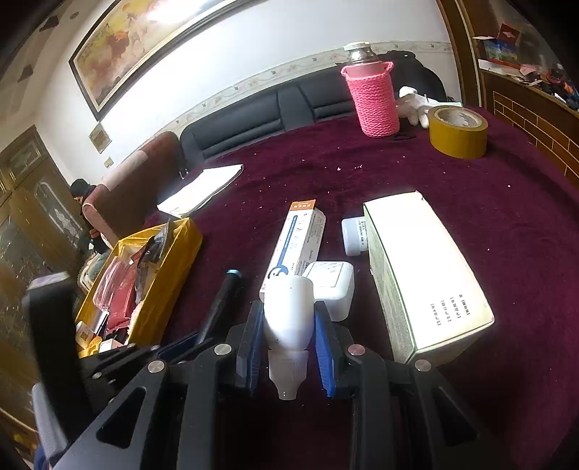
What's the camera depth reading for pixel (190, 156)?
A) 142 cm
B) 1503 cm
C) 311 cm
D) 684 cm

A

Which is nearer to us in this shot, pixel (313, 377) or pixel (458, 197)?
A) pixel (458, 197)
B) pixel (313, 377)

B

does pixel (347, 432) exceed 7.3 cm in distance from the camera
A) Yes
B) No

A

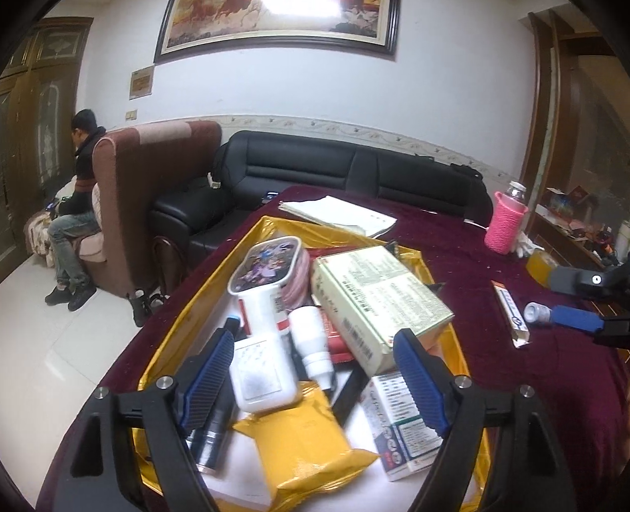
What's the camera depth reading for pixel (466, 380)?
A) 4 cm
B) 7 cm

B

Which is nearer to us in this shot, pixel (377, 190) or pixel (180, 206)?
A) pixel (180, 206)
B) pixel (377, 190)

A

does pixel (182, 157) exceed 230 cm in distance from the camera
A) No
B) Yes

A

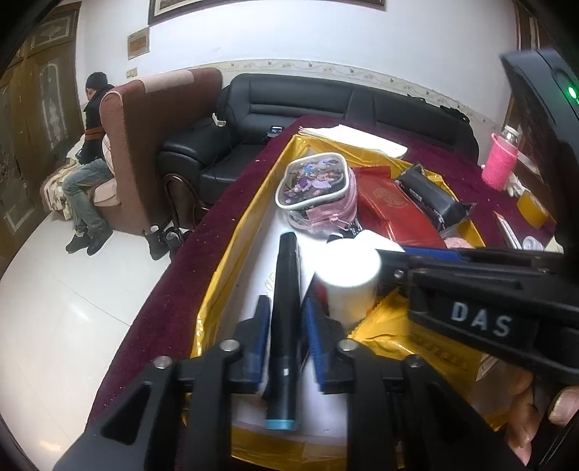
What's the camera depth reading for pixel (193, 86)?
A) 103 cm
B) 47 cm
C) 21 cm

A

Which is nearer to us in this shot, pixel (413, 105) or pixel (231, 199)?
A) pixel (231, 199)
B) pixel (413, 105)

A

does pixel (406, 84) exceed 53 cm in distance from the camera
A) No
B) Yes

B

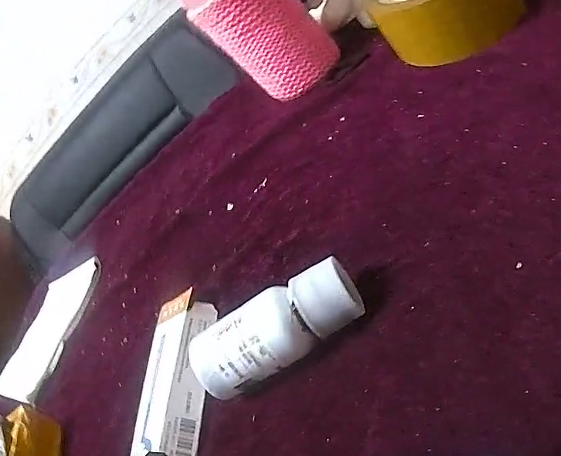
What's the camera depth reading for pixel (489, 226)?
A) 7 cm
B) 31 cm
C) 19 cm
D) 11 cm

C

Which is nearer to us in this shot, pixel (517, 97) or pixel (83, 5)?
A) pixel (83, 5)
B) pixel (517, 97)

B

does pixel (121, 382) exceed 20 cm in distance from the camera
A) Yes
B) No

A

